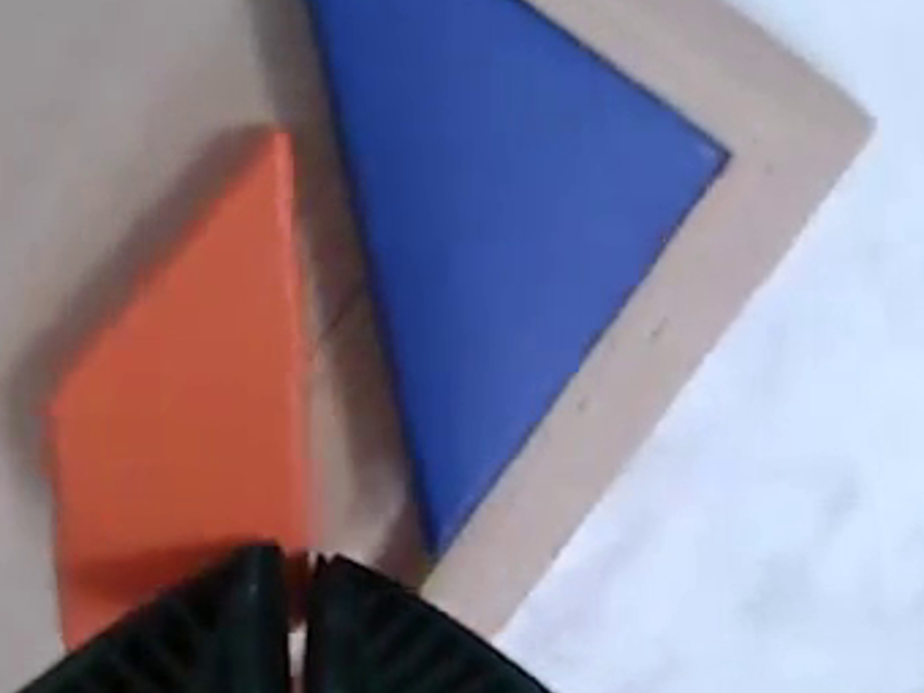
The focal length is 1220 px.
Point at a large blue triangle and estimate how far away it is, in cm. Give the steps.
Pixel: (495, 297)
Edges: (351, 201), (693, 125)
Span in the image = √((693 − 351)² + (201 − 125)²) = 350 px
Real span ≈ 3.3 cm
Distance = focal length × real span / span in the image = 1220 × 3.3 / 350 = 11.5 cm
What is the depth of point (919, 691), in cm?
13.2
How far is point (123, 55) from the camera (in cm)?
11.6
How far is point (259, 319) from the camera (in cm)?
11.8
